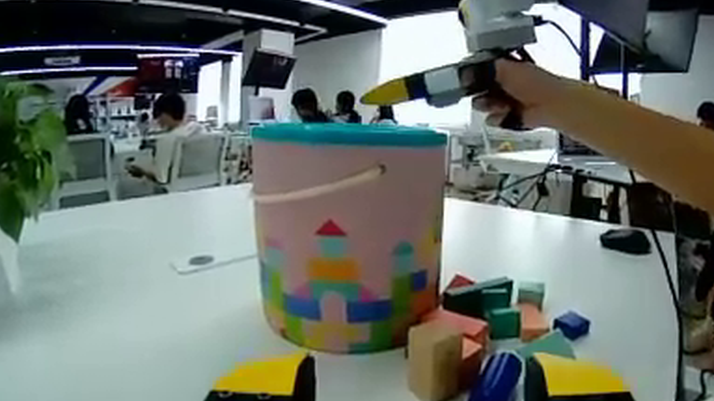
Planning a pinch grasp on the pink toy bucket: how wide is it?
approx. 17.0 cm
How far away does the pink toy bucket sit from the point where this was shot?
approx. 31.0 cm
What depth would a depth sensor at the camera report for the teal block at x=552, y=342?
approx. 33.3 cm
